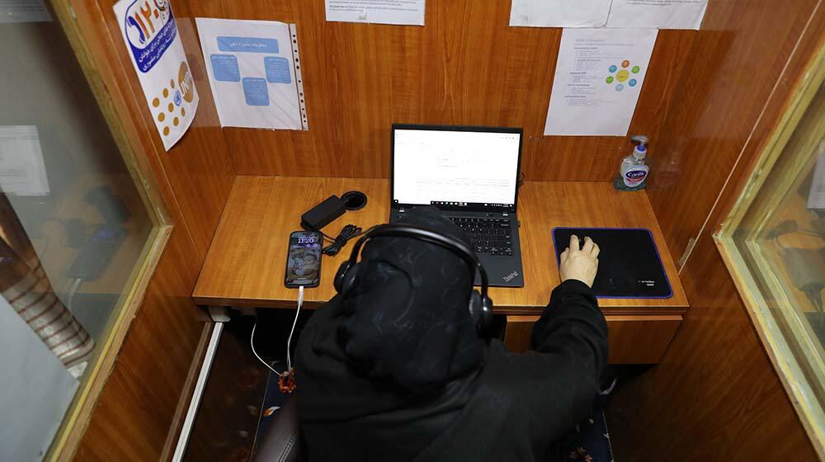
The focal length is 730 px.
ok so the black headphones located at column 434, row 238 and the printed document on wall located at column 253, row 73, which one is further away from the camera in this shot the printed document on wall
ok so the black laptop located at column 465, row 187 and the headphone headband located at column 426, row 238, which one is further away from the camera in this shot the black laptop
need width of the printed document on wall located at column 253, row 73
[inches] 8.3 inches
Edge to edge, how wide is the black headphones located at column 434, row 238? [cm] 16.4 centimetres
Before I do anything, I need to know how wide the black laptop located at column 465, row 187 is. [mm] 350 millimetres
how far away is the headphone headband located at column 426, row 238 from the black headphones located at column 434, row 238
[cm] 1.2 centimetres
